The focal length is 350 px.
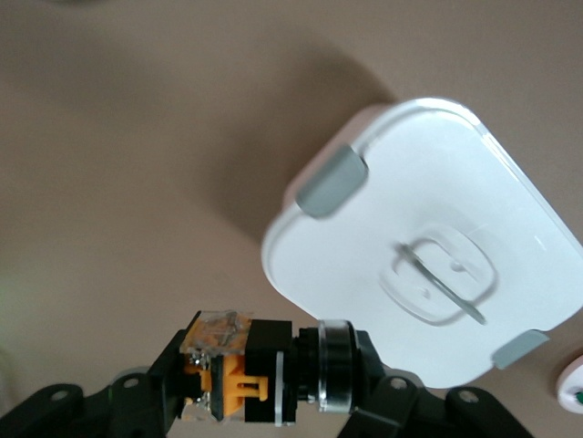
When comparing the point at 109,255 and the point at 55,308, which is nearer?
the point at 109,255

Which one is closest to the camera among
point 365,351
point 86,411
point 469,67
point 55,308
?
point 86,411

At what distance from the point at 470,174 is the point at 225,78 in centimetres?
27.6

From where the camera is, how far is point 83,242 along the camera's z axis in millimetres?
483

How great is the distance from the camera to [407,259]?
0.341 metres

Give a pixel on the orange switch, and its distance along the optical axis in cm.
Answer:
[240,375], 12.6 cm

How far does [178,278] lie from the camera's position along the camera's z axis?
521mm

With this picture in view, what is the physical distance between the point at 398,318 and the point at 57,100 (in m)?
0.450

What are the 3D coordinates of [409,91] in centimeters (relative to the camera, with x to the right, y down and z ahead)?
(13.6, -15.5, 41.6)

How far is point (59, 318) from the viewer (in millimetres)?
541

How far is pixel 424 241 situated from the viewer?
0.333 m

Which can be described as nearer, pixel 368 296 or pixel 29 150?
pixel 368 296

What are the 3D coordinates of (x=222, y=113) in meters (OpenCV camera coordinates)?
(-0.084, -0.129, 0.415)

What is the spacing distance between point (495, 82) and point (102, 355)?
2.298 feet

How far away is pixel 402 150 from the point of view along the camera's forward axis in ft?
0.941

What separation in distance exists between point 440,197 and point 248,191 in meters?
0.244

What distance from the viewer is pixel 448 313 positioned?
38.0 centimetres

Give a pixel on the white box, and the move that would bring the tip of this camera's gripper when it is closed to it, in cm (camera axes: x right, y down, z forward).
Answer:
(436, 210), offset (13.9, -7.4, 15.4)

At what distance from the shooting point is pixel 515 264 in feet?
1.165
